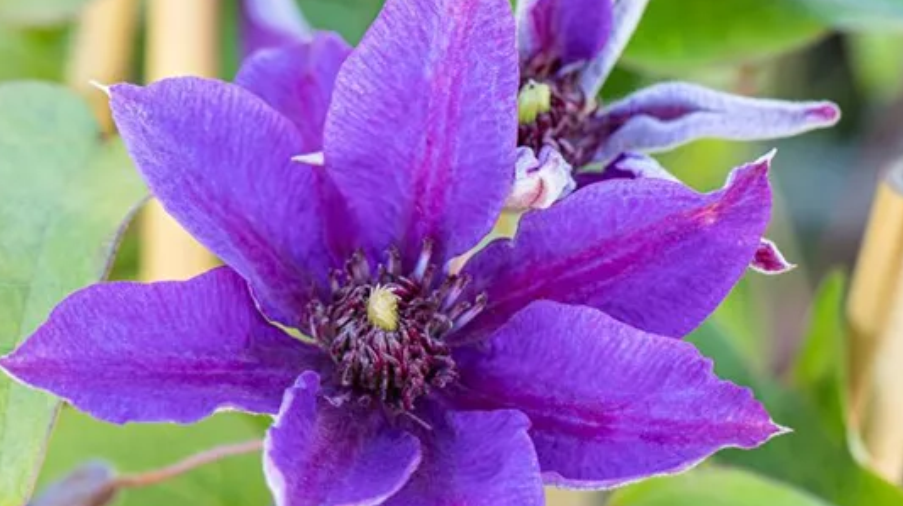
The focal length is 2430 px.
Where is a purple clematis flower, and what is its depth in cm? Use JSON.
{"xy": [412, 308], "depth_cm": 32.3}
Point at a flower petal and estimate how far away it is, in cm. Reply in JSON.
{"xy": [609, 395], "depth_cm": 30.4}
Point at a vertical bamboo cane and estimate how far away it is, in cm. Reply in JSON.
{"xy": [177, 253], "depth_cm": 42.6}
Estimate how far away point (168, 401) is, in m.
0.301
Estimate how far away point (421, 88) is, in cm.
31.0
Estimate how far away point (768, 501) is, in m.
0.371
